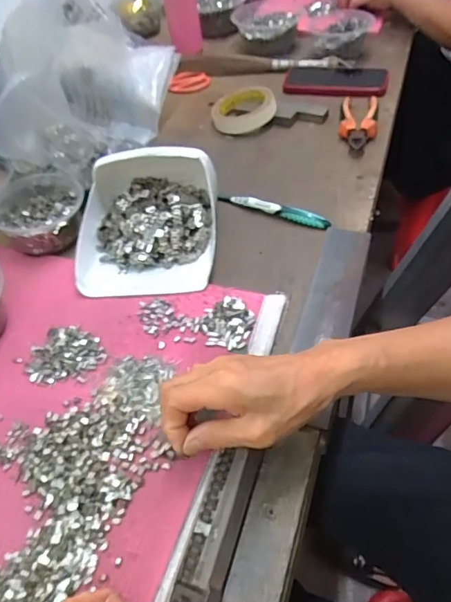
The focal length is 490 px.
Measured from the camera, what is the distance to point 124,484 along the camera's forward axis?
38.3 cm

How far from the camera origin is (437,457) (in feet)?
1.706

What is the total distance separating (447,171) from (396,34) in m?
0.367

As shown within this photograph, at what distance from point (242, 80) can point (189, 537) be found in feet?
2.546

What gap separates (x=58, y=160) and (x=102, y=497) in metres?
0.427

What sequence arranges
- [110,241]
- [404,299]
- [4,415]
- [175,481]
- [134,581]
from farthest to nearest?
1. [404,299]
2. [110,241]
3. [4,415]
4. [175,481]
5. [134,581]

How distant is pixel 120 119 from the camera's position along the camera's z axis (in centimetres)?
77.6

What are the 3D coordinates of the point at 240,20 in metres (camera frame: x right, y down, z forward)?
(0.028, -0.528, 0.894)

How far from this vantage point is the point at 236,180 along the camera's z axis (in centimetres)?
62.4

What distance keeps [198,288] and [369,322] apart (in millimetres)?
724

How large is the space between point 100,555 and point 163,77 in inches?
26.14

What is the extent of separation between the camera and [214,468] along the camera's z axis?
374 mm

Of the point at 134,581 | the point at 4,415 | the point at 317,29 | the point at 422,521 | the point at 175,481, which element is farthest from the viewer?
the point at 317,29

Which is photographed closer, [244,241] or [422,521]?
[422,521]

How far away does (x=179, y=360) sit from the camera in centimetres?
45.6

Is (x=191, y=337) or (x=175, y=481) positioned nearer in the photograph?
(x=175, y=481)

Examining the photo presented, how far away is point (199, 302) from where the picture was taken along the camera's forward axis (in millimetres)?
505

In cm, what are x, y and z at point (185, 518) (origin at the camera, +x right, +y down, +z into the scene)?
(-3.0, 16.1, 36.9)

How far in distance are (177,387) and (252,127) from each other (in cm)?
50.0

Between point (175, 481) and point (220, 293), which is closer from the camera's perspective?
point (175, 481)

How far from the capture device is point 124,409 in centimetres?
42.6

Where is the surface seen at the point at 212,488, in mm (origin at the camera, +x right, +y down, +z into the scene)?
(-10, 138, 366)

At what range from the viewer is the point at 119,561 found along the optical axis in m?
0.353
